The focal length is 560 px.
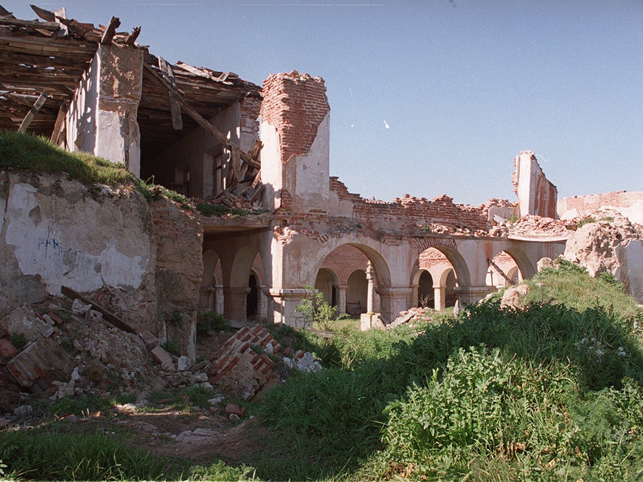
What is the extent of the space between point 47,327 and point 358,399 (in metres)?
4.16

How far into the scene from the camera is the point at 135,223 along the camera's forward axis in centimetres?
895

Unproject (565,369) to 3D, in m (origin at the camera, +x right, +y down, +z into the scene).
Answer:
(2.25, 1.19, 5.19)

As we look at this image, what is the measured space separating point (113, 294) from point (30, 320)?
5.49 feet

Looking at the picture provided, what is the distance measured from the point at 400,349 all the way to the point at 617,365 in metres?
2.07

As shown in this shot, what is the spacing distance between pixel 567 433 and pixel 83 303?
6.50m

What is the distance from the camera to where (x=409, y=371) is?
18.7ft

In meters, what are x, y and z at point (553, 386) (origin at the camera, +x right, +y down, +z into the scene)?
(2.09, 1.31, 5.05)

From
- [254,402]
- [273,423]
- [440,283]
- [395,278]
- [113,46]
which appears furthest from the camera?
[440,283]

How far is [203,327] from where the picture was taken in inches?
456

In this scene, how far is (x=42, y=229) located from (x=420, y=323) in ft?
21.7

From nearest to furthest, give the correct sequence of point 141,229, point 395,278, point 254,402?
1. point 254,402
2. point 141,229
3. point 395,278

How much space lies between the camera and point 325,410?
5.43 metres

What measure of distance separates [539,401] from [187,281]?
6.95 m

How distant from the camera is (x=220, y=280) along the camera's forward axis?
23354 mm

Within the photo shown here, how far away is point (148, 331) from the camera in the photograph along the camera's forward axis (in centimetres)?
886

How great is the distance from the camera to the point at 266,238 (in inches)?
559

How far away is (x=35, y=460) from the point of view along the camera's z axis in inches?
168

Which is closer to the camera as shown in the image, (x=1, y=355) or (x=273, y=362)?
(x=1, y=355)

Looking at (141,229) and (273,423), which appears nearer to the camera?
(273,423)

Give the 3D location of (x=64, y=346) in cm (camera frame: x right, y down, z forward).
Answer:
(-325, 134, 694)

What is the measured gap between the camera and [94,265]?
8338 mm

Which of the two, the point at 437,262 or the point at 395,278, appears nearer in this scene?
the point at 395,278
